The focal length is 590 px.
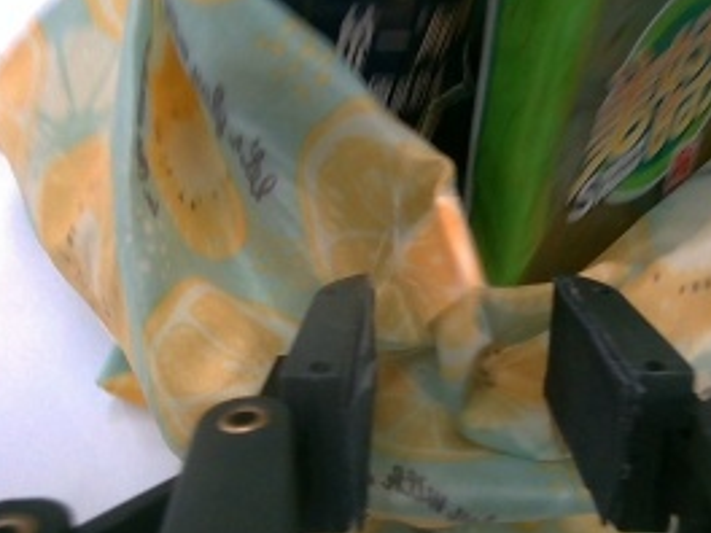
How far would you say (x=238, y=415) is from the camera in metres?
0.07

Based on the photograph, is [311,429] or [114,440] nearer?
[311,429]

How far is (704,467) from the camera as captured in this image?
0.06m

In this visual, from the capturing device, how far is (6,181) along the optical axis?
189 millimetres

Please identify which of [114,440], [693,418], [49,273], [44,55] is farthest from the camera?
[49,273]

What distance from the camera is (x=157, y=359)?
9.7 centimetres

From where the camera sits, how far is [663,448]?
0.218 ft

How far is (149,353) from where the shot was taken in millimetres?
97

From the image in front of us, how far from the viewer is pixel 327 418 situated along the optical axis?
0.227 ft

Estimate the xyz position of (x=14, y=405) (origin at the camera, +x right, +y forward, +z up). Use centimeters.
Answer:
(-8.1, 14.5, -3.3)

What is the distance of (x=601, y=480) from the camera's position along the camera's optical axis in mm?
72

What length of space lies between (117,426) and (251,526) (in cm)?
10.5

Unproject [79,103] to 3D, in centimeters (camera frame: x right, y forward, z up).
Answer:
(-5.0, 11.3, 3.0)

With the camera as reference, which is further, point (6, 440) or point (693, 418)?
point (6, 440)

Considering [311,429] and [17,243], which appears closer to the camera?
[311,429]

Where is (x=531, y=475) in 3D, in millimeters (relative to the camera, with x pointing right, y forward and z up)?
(28, 88, -33)

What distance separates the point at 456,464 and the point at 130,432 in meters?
0.09

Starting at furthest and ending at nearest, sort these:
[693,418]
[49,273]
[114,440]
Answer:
[49,273]
[114,440]
[693,418]

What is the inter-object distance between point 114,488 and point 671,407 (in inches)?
4.72

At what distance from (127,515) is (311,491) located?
0.067 feet

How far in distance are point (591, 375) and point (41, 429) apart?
4.97 inches

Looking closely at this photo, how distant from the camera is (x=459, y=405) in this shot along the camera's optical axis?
0.09m

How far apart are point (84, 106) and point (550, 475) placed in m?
0.10
